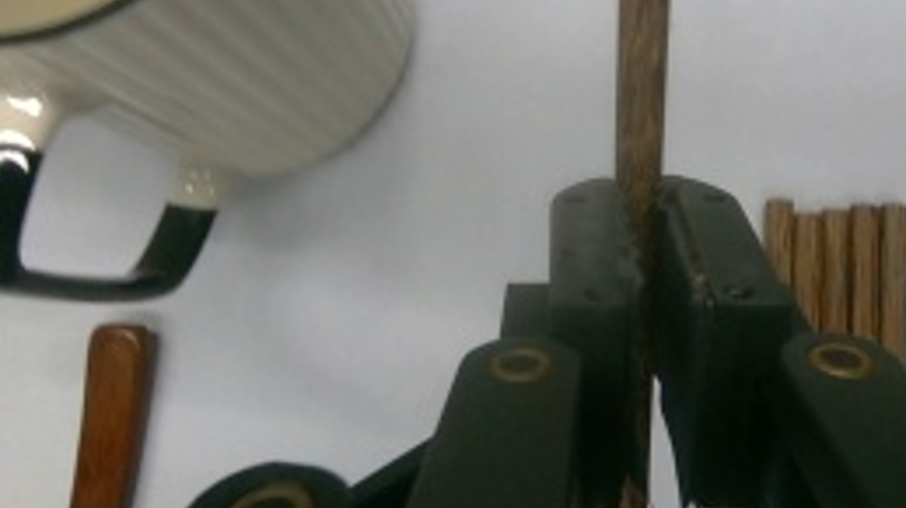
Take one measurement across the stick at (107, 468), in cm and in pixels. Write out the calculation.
True size ≈ 1.4 cm
Opposite edges: (79, 465), (134, 472)
Size in the image = √((134 − 79)² + (472 − 465)²) = 55 px
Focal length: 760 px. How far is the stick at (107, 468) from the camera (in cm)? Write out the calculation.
Depth = focal length × true size / size in the image = 760 × 1.4 / 55 = 19.3 cm
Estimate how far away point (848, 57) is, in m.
0.210
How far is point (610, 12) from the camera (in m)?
0.217
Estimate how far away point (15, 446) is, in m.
0.199
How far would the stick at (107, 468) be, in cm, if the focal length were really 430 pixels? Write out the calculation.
Depth = focal length × true size / size in the image = 430 × 1.4 / 55 = 10.9 cm
